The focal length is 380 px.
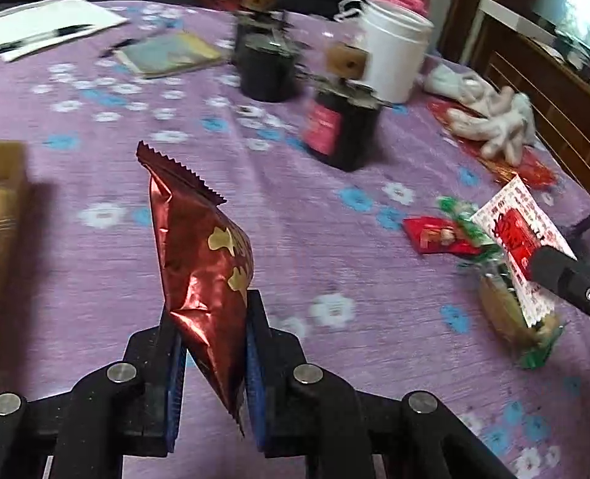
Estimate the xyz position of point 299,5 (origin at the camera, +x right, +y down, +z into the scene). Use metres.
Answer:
(0.056, -0.864, 1.227)

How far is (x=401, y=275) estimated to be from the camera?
0.821 feet

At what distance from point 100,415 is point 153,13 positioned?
1.835 feet

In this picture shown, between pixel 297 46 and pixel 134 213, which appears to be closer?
pixel 134 213

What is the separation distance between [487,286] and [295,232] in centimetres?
14.6

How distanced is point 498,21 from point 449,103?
39.16 inches

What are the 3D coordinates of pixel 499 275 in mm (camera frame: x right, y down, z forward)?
(151, 29, 249)

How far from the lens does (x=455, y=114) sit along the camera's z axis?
0.405 meters

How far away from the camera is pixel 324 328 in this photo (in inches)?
8.25

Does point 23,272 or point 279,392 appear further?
point 23,272

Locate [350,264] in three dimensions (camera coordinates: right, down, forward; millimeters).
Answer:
(36, 17, 245)

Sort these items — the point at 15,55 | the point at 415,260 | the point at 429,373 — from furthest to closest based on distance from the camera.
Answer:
1. the point at 15,55
2. the point at 415,260
3. the point at 429,373

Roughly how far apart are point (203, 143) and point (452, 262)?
0.214m

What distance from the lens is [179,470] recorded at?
0.139 m

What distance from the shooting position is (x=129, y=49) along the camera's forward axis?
0.364 meters

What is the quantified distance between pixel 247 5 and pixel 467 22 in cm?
143.9

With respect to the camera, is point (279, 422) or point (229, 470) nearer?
point (279, 422)

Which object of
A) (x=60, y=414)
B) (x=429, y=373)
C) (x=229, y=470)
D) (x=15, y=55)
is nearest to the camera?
(x=60, y=414)

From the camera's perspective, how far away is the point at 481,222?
192mm

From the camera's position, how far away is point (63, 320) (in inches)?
6.48

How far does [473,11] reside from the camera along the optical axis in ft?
4.247

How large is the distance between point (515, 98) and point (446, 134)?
0.143m

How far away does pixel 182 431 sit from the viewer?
15.1 cm
